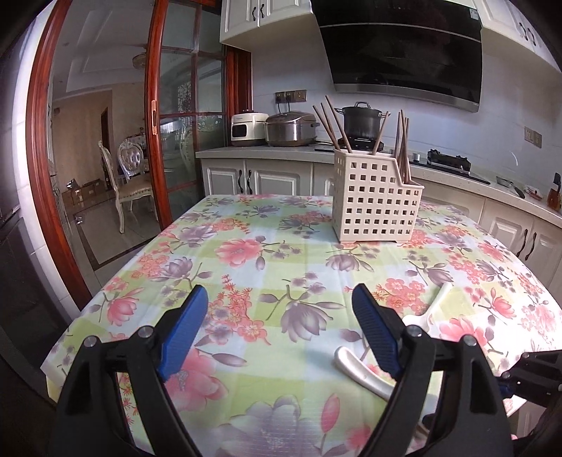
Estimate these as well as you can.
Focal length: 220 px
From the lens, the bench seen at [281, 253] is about 33.2 centimetres away.
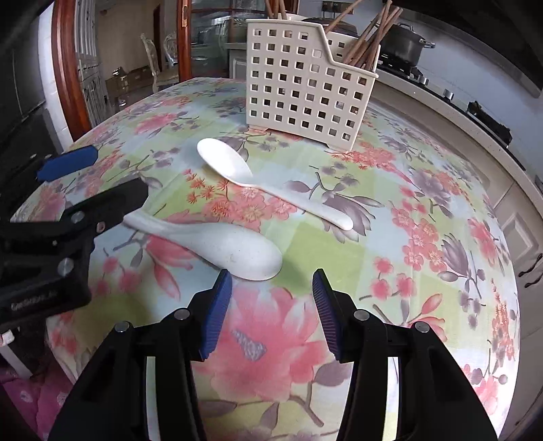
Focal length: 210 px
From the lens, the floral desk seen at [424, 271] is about 14.4 centimetres away.
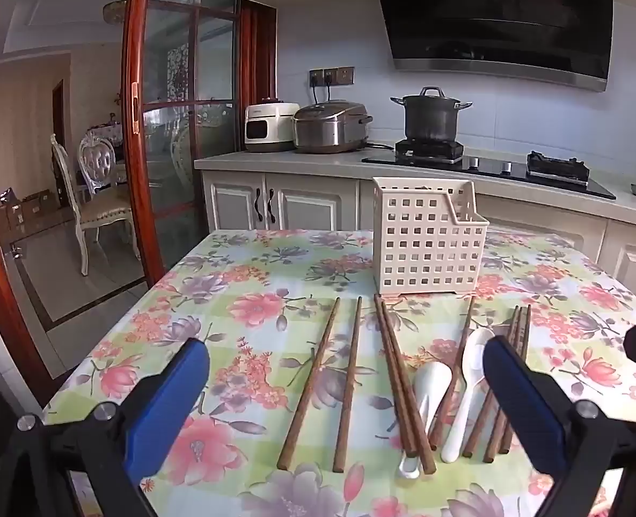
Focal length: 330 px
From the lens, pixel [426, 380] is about 27.6 centimetres away.
